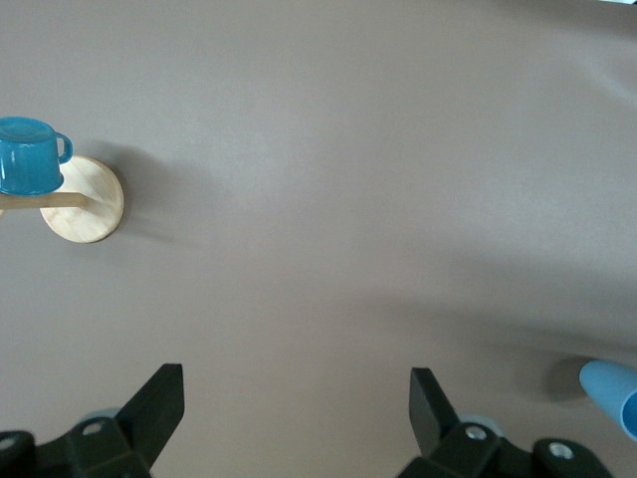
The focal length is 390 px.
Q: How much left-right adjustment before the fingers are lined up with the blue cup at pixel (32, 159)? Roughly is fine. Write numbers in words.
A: left by thirteen inches
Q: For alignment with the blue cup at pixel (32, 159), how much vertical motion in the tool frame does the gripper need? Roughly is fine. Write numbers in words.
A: up by five inches
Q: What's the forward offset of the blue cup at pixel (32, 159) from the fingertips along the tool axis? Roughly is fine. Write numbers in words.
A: eleven inches
